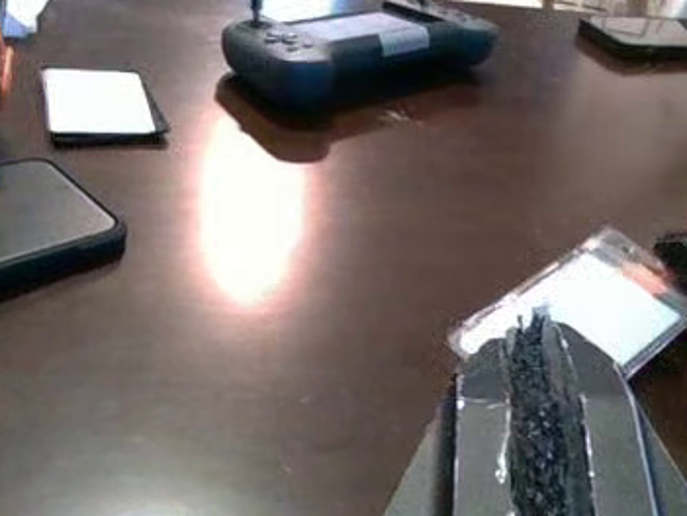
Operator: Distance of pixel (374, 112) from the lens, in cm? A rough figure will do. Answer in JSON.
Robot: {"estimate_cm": 52}
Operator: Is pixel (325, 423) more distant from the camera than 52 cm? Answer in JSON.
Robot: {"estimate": false}
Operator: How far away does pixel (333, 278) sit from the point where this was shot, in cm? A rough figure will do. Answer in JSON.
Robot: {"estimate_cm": 35}
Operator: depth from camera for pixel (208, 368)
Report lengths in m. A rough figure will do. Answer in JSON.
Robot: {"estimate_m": 0.29}
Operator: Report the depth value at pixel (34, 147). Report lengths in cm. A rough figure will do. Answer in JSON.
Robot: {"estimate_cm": 41}
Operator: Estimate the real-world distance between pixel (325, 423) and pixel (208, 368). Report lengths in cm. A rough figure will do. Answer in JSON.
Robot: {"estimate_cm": 5}
